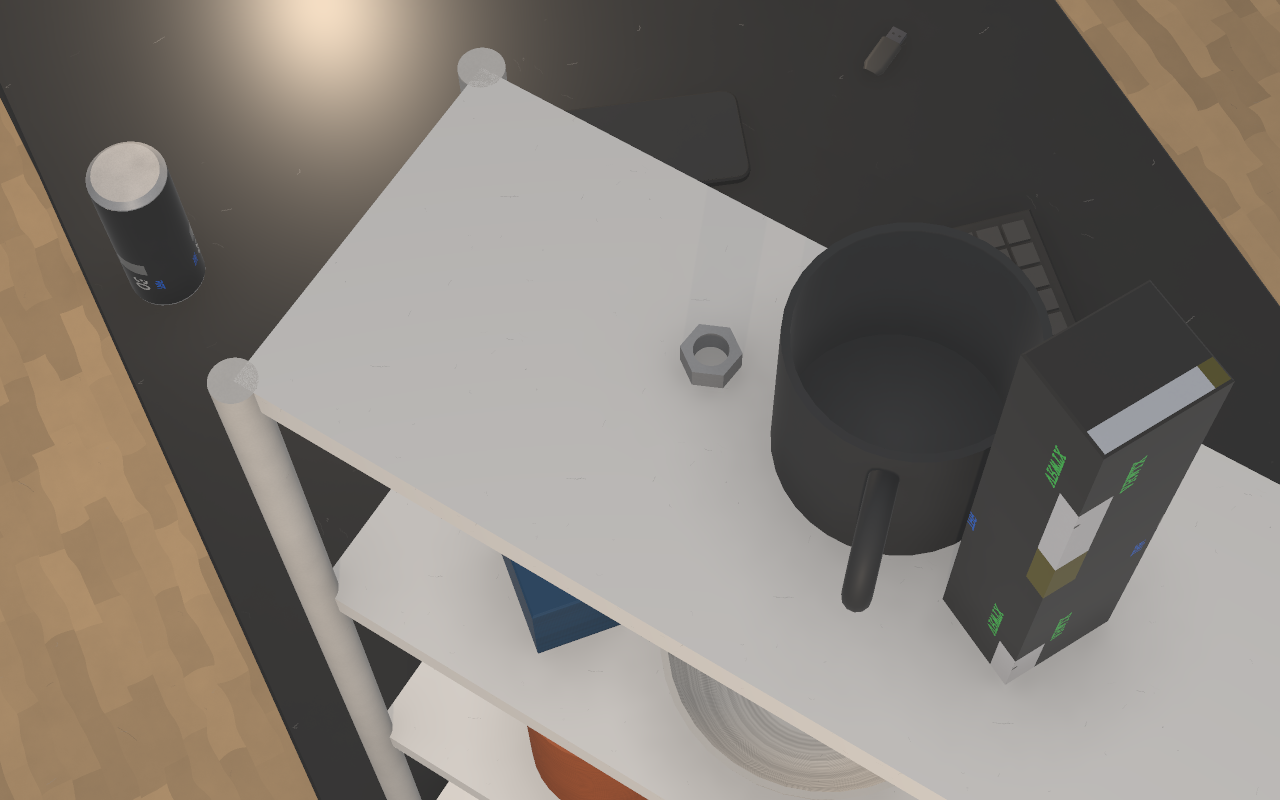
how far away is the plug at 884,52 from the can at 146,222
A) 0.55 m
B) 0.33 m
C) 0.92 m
A

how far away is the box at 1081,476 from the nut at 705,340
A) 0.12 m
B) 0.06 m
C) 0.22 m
C

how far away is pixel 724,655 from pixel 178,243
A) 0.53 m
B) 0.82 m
B

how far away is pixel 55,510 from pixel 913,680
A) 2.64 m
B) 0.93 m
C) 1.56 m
C

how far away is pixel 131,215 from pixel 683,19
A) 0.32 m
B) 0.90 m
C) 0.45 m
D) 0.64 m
C

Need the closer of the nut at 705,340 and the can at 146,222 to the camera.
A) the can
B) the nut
B

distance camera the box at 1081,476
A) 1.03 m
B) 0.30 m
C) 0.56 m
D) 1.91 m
C

